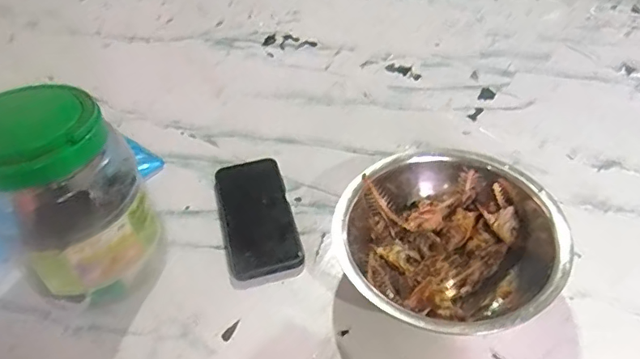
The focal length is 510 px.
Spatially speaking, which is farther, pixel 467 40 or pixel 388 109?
pixel 467 40

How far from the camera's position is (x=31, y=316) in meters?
0.525

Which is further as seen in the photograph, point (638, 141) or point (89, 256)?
point (638, 141)

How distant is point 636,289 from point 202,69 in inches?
26.08

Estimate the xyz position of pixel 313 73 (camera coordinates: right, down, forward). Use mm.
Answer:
(-11, -167, 808)

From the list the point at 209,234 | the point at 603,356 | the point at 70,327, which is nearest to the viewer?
the point at 603,356

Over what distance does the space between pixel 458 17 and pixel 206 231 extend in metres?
0.593

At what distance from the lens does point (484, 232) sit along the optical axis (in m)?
0.545

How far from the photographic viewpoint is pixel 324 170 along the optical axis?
2.154 ft

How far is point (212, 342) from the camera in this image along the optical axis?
49.5cm

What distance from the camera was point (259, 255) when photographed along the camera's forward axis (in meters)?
0.559

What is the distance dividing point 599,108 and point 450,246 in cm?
34.4

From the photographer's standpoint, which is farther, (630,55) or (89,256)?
(630,55)

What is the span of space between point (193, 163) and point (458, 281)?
14.58 inches

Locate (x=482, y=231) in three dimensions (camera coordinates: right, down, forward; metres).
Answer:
(0.172, 0.055, 0.545)

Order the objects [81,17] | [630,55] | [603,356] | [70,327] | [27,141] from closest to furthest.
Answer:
1. [27,141]
2. [603,356]
3. [70,327]
4. [630,55]
5. [81,17]

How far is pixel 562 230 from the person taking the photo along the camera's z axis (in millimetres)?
474

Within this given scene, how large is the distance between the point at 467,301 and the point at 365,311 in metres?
0.102

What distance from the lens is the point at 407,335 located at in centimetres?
49.0

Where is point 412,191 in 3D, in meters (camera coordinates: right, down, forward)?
(0.102, 0.013, 0.564)

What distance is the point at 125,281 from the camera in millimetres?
536

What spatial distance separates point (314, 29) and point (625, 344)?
0.646 metres

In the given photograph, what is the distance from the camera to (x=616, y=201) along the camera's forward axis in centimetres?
59.2
